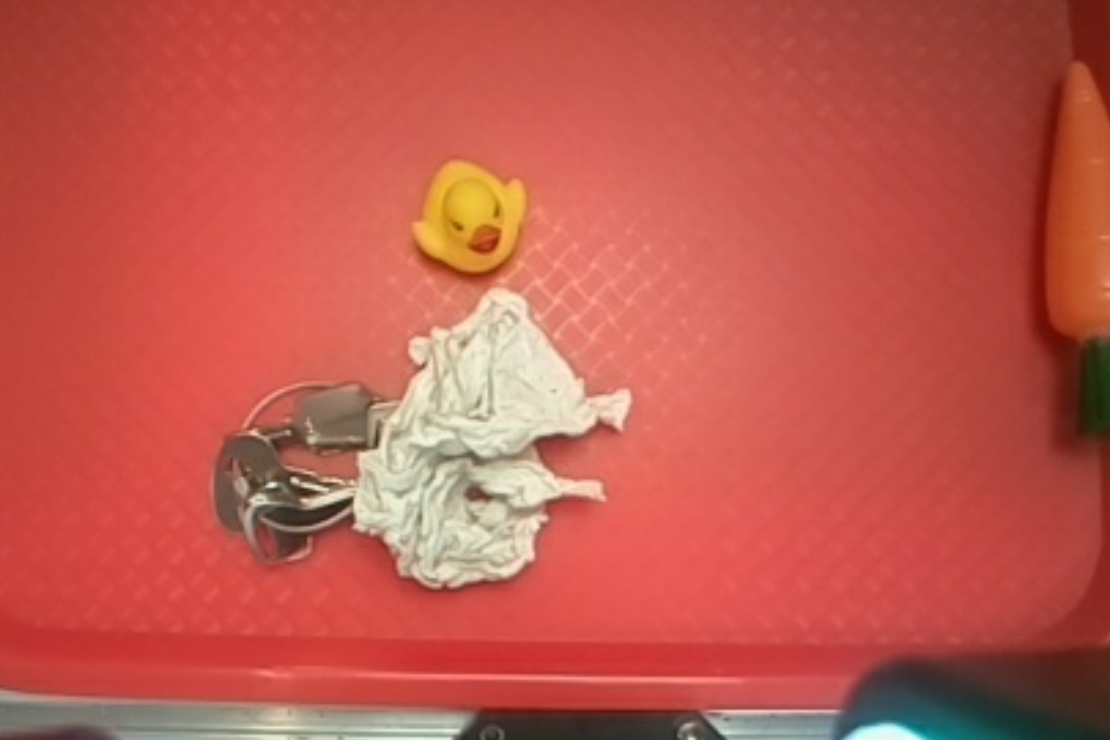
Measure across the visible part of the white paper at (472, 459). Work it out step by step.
Physical size ~ 7.7 cm
Edges: (389, 552), (563, 359)
Size in pixels = sqrt((563 - 389)**2 + (552 - 359)**2) = 260 px
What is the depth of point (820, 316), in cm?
28.7
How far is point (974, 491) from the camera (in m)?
0.285
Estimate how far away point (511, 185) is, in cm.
27.1
